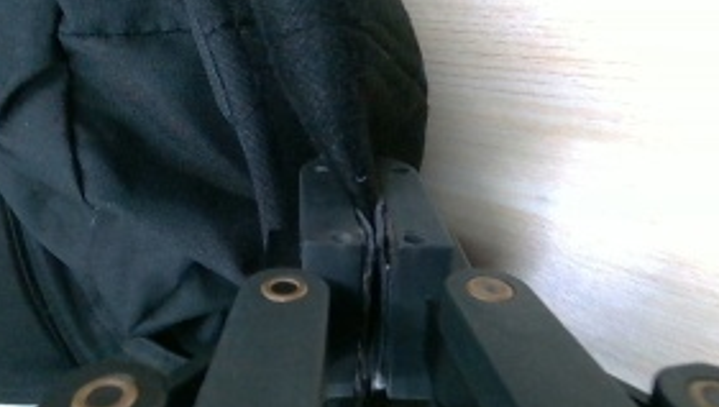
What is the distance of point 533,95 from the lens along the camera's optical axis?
0.169 meters

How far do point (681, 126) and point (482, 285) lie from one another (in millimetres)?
106

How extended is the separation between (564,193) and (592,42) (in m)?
0.044

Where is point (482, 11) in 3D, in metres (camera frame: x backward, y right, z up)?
(-0.169, 0.037, 0.058)

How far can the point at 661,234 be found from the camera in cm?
16.2

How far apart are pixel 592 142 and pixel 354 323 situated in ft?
0.357

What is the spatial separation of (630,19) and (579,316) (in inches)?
3.44

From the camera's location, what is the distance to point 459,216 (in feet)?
0.620

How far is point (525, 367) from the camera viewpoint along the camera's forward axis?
6.3 centimetres

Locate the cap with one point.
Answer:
(134, 101)

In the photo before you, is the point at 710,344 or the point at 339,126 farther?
the point at 710,344

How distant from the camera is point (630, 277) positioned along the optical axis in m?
0.169

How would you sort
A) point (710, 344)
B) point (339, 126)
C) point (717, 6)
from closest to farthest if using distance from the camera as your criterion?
point (339, 126) → point (717, 6) → point (710, 344)

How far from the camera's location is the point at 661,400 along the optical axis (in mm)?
62

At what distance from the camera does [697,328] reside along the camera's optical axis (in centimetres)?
16.4

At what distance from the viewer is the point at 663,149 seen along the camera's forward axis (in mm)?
157

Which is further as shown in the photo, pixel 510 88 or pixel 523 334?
pixel 510 88

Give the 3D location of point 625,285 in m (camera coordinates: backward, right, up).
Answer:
(-0.170, 0.076, -0.023)
